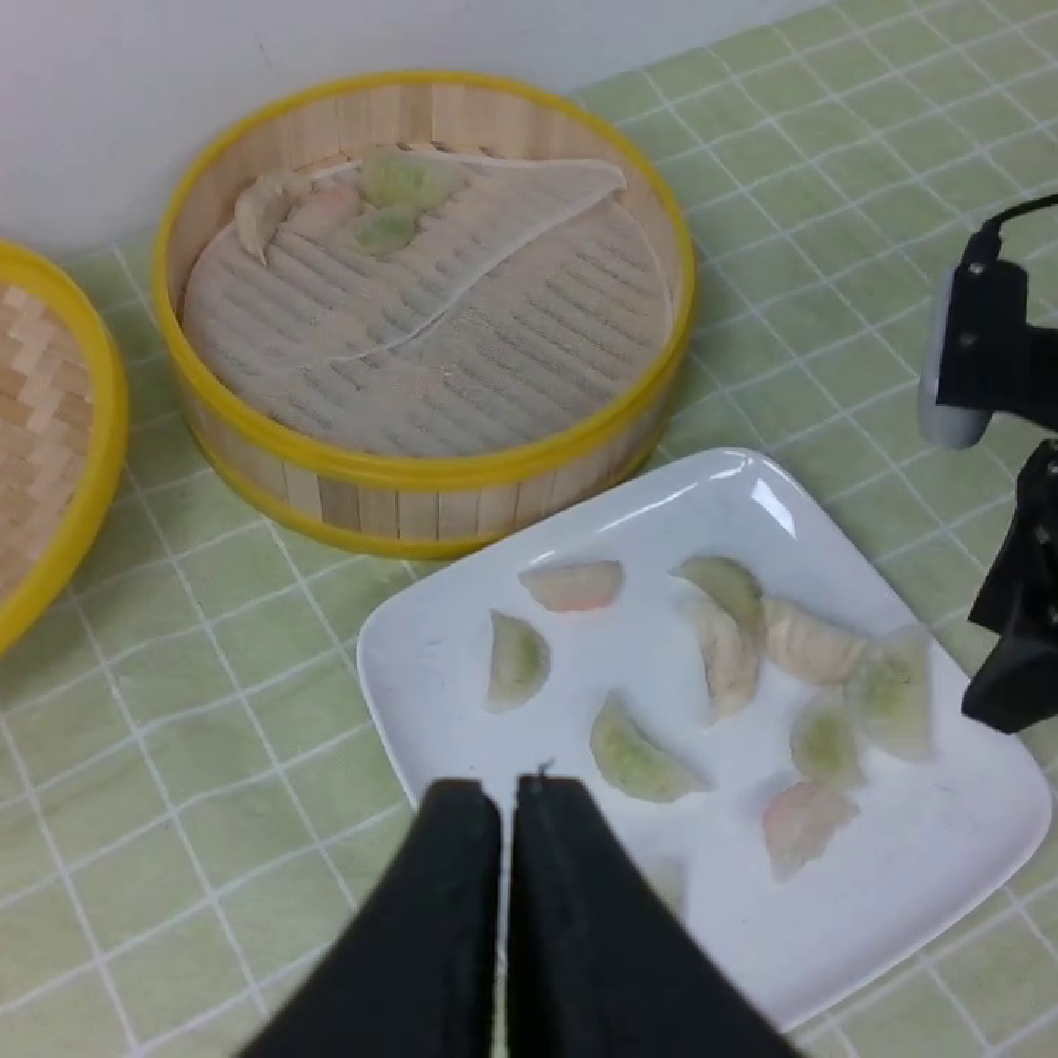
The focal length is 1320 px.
### What would you say the width of the basket located at (387, 504) is, in mm? Just the number.
252

### Need depth of the plate located at (810, 935) from the camera. Give it in mm. Just the number.
529

